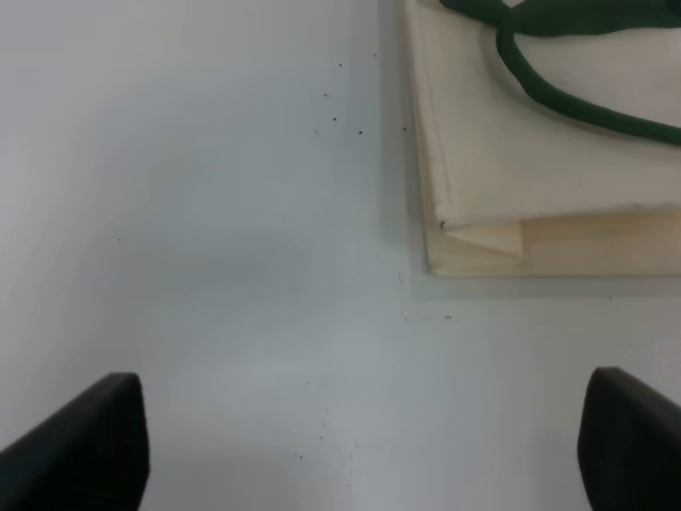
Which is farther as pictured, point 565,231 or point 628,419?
point 565,231

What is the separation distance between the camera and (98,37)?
49.1cm

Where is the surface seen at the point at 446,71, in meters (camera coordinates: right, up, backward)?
(0.071, 0.134, -0.464)

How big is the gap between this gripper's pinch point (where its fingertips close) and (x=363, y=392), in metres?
0.23

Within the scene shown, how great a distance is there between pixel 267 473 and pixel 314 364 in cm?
6.1

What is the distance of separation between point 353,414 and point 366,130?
20.1 centimetres

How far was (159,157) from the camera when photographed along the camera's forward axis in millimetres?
429

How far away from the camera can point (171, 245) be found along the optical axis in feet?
1.29

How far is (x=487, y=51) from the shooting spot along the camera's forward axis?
47.8cm

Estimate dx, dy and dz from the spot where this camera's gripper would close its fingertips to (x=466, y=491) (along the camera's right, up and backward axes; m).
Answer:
(0.055, -0.083, -0.195)

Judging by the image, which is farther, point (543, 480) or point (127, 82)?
point (127, 82)

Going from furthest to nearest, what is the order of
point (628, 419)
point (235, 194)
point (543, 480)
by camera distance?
point (235, 194)
point (543, 480)
point (628, 419)

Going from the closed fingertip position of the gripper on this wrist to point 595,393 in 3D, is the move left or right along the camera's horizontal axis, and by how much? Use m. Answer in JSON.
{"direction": "right", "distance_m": 0.040}

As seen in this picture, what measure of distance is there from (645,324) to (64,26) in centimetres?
45.9

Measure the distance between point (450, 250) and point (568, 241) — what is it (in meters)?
0.07

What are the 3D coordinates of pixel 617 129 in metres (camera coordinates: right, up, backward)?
(0.176, 0.085, -0.423)

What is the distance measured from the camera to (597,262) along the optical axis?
0.39 m

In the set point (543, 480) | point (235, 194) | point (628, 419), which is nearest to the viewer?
point (628, 419)

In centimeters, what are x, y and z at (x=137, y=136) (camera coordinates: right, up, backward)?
(-14.1, 8.3, -43.8)

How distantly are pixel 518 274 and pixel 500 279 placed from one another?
0.43 inches

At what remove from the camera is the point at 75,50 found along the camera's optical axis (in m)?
0.48

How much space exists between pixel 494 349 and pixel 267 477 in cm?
14.0

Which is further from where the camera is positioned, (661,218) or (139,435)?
(661,218)

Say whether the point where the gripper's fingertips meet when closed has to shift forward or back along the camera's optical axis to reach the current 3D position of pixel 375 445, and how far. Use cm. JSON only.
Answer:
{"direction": "forward", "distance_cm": 20.6}

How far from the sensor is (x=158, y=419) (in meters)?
0.12

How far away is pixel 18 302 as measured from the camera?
37.0 cm

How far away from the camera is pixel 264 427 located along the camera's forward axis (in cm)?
33.4
